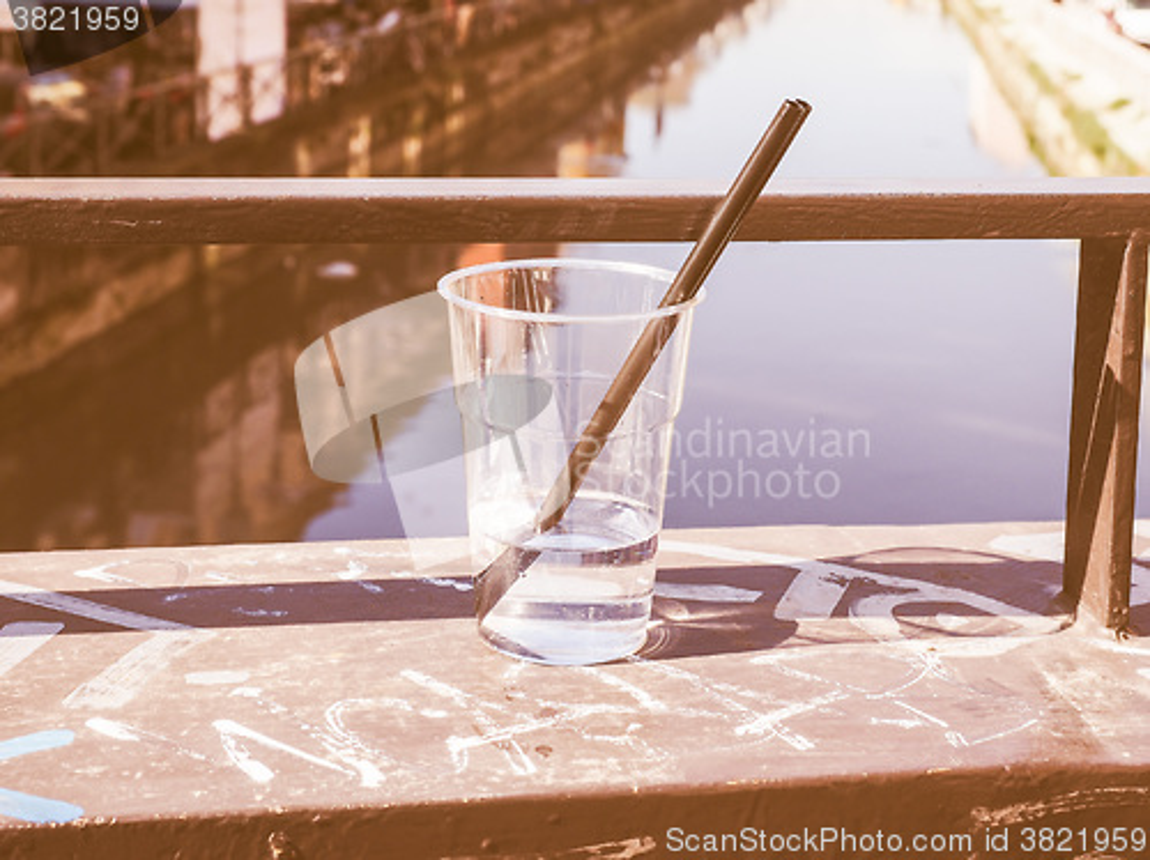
What width must the gripper clear to close on the black drinking straw (centimetres)? Just the number.
0.7
Before I go further, how long is the clear plastic cup (centimetres)? Just the number.
12.5
